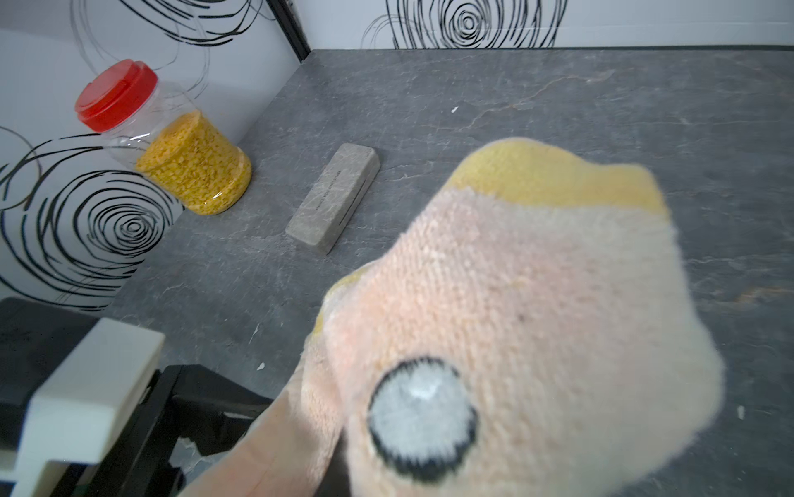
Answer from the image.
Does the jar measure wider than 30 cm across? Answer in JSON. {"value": false}
